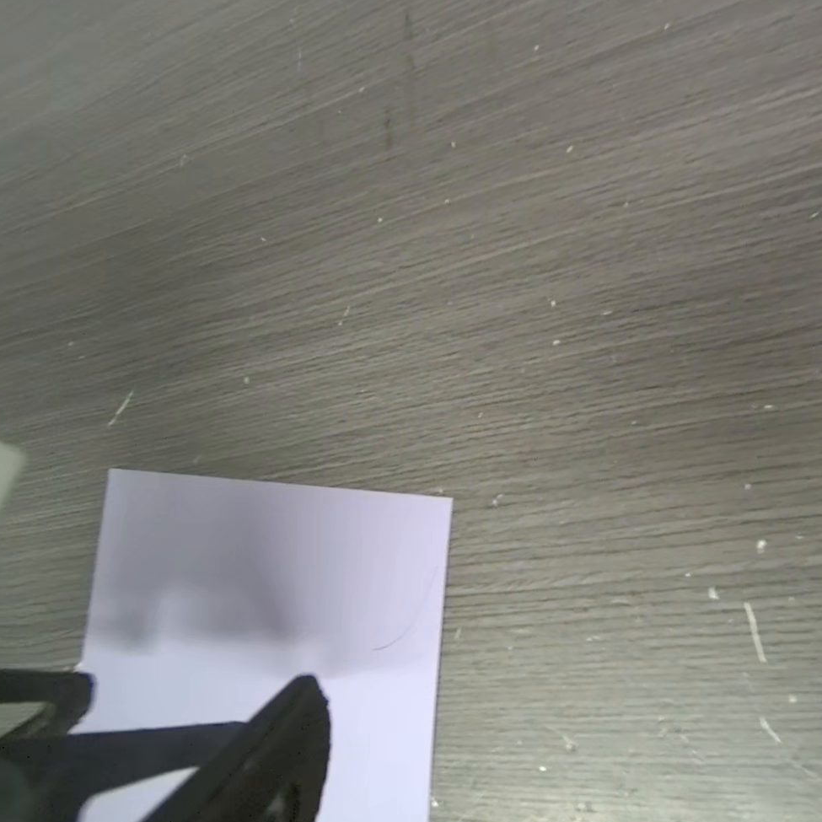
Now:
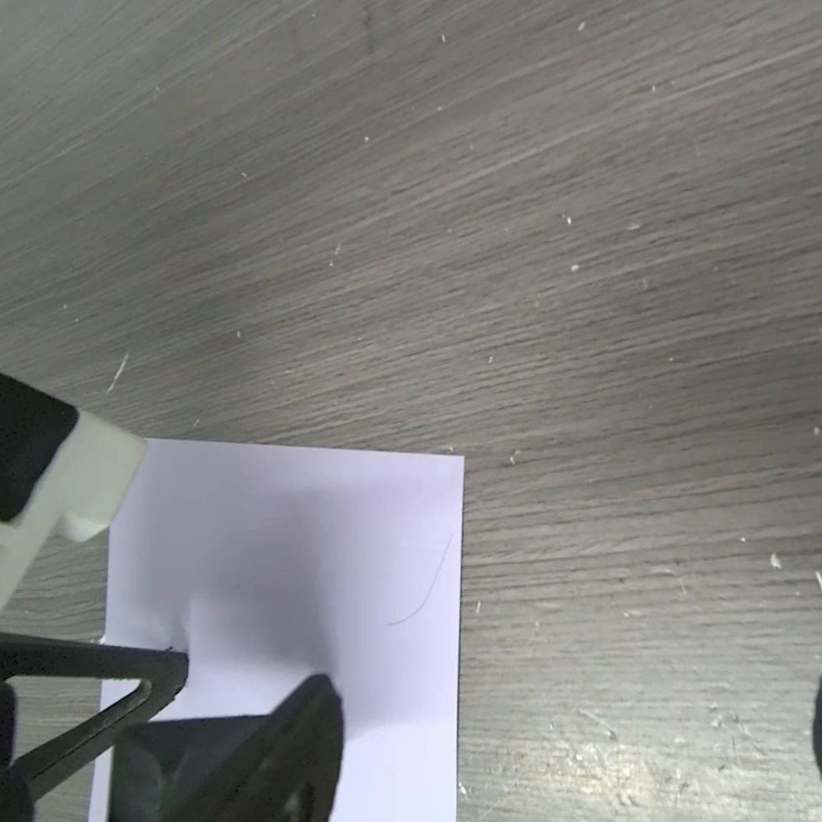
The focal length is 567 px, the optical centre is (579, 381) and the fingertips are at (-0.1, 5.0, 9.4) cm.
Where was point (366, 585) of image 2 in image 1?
[353, 613]
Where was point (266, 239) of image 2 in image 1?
[280, 297]
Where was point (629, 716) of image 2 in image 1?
[588, 729]
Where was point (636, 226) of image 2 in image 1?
[609, 312]
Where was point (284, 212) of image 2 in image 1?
[299, 275]
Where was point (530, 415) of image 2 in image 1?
[513, 464]
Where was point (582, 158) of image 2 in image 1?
[565, 253]
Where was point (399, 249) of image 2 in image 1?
[403, 316]
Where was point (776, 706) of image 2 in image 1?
[711, 717]
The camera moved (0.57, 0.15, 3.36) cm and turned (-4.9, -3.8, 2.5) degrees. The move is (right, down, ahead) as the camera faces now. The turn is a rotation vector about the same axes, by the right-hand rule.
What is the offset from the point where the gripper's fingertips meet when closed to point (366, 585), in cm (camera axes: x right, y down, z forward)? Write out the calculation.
Same point in image 1: (353, 613)
Lens distortion: small
With the camera's turn undone = (353, 613) rotated by (4.9, 3.8, -2.5) degrees = (410, 562)
Shift in x = 410 - 366 = 44 px
Pixels from centre = 410 - 579 = -169 px
Depth = (focal length * move right - pixels from centre * move ahead) / shift = (567 * 0.57 - (-169) * 3.36) / 44 = (323.19 - (-567.84)) / 44 = 891.03 / 44 = 20.3 cm
Right of the camera ≈ -7.6 cm
Down from the camera ≈ 6.8 cm
Offset = (right, down, depth) - fingertips = (-7.6, 6.8, 20.3) - (-0.1, 5.0, 9.4) = (-7.5, 1.8, 10.9) cm
Is that point where the fingertips would close? no
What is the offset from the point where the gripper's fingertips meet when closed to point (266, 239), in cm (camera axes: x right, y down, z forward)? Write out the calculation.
Same point in image 1: (280, 297)
Lens distortion: small
With the camera's turn undone = (280, 297) rotated by (4.9, 3.8, -2.5) degrees = (318, 262)
Shift in x = 318 - 266 = 52 px
Pixels from centre = 318 - 579 = -261 px
Depth = (focal length * move right - pixels from centre * move ahead) / shift = (567 * 0.57 - (-261) * 3.36) / 52 = (323.19 - (-876.96)) / 52 = 1200.15 / 52 = 23.1 cm
Right of the camera ≈ -12.7 cm
Down from the camera ≈ -5.5 cm
Offset = (right, down, depth) - fingertips = (-12.7, -5.5, 23.1) - (-0.1, 5.0, 9.4) = (-12.6, -10.5, 13.7) cm
Is that point where the fingertips would close? no
